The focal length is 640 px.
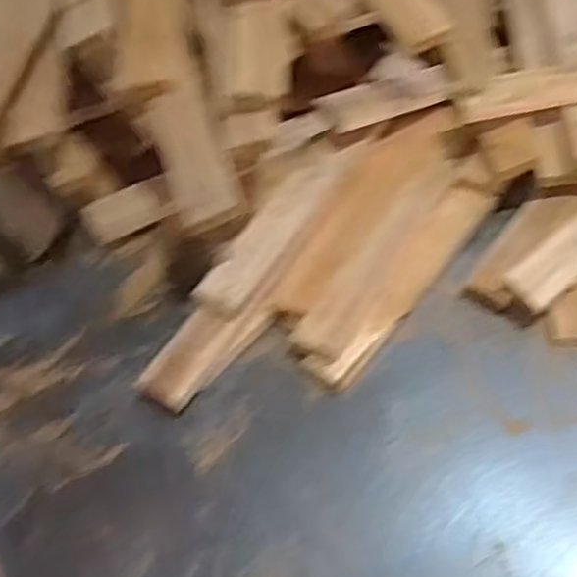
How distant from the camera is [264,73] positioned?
0.89m

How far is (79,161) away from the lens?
105.2 cm

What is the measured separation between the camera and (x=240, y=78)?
0.89 m

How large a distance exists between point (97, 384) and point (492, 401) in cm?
48.8

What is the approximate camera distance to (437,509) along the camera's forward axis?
649 millimetres

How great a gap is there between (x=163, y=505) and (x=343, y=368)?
0.858 ft

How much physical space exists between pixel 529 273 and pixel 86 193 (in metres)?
0.67

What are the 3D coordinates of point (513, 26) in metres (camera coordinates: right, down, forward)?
(0.370, -0.411, 1.079)

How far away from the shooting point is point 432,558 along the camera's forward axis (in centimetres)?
61.6

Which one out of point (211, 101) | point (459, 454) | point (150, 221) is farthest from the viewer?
point (150, 221)

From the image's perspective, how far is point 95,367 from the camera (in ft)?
2.88

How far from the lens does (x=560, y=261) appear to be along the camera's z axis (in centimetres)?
78.3

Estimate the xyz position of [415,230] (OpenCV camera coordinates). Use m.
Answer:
(0.172, -0.073, 0.860)

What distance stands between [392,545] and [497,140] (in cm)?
56.0

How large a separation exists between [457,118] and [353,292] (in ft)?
0.95

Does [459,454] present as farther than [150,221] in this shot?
No

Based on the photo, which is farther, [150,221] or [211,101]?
[150,221]

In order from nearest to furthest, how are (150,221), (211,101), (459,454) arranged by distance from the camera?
(459,454) < (211,101) < (150,221)

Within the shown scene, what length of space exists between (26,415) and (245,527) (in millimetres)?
322

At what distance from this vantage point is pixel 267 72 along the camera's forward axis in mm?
891

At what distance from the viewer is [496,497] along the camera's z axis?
64.3 centimetres

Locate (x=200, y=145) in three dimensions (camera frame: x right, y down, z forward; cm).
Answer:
(-9.1, -15.7, 85.5)
